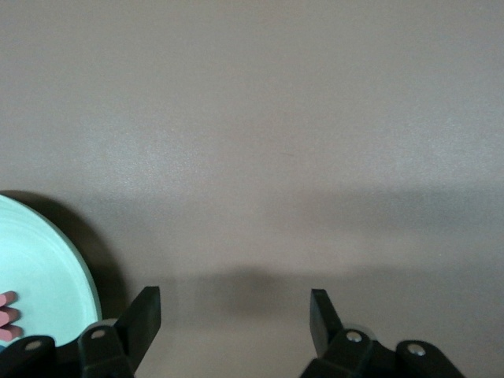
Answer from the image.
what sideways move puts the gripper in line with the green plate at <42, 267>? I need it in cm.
Left: 15.0 cm
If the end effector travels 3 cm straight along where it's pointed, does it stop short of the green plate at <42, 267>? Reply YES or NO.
YES
